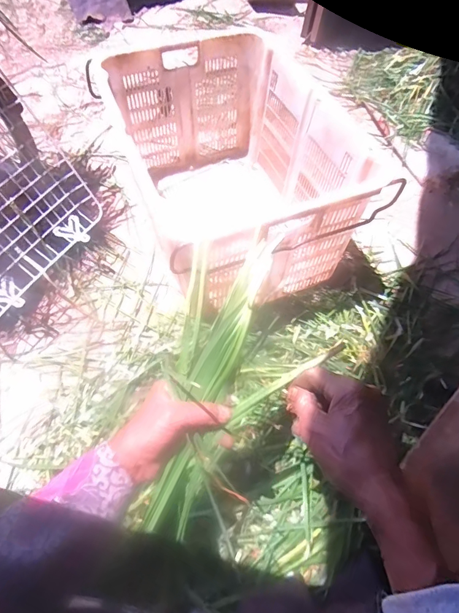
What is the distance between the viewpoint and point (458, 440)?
1.938 feet

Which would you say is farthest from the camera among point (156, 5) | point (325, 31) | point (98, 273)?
point (156, 5)

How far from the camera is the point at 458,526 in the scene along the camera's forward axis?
21.75 inches

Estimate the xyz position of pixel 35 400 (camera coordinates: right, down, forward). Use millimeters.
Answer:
(-434, 210, 898)

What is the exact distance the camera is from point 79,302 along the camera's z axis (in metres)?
1.051

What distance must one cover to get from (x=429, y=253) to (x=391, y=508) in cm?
107.2

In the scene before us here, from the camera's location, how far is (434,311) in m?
1.081

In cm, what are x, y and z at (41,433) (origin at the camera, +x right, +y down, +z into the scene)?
(-40.0, 27.1, 85.6)

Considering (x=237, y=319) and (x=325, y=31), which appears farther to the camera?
(x=325, y=31)

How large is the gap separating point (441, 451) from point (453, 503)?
0.070 metres

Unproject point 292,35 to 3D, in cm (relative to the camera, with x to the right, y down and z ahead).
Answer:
(30.5, -131.4, 195.1)

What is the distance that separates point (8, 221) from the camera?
90.5 cm

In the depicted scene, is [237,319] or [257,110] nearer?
[237,319]

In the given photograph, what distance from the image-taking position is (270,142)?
1.296m

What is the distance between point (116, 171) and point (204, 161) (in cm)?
30.0

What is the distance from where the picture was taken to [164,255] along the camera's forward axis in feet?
3.731

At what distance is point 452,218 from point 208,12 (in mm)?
1662

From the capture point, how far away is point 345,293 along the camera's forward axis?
1.064m

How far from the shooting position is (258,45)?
1118 mm

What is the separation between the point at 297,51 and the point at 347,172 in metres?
1.281

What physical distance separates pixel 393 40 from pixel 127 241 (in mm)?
1540

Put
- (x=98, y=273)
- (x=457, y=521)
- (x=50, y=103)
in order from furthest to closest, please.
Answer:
(x=50, y=103) → (x=98, y=273) → (x=457, y=521)

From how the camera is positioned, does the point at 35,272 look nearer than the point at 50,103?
Yes
